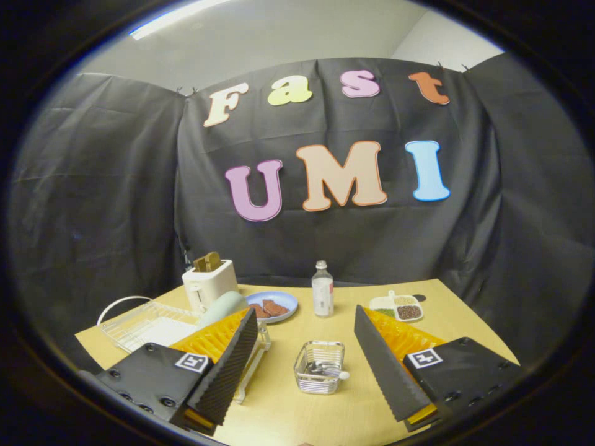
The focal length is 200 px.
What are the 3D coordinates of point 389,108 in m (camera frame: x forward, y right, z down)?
(0.800, 0.454, -0.679)

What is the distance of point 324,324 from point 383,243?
52.4cm

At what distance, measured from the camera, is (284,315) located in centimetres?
53.1

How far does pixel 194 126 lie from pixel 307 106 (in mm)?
709

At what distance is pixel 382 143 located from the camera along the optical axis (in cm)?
82.7

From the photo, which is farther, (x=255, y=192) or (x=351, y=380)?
(x=255, y=192)

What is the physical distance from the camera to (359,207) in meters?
0.877

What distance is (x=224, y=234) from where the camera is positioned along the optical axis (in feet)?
3.515

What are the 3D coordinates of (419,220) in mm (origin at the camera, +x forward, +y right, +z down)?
(785, 537, -19)

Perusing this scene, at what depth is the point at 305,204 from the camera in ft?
3.078

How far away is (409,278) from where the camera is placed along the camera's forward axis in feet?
2.566

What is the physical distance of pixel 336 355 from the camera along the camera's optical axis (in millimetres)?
282

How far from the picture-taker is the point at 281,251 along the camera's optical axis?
99.7 cm

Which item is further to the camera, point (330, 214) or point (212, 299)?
point (330, 214)

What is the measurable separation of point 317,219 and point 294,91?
84.9 cm

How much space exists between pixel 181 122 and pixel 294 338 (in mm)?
1500

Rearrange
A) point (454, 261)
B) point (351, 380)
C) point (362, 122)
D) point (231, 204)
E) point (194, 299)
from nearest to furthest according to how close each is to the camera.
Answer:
1. point (351, 380)
2. point (194, 299)
3. point (454, 261)
4. point (362, 122)
5. point (231, 204)

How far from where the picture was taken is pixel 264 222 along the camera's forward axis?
100.7cm

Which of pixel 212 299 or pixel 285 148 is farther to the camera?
pixel 285 148

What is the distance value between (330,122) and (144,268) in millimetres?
1279

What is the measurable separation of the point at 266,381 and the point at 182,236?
41.98 inches

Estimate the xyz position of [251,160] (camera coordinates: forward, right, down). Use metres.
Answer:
(1.000, -0.241, -0.374)

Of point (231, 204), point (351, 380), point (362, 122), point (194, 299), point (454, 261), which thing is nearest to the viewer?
point (351, 380)
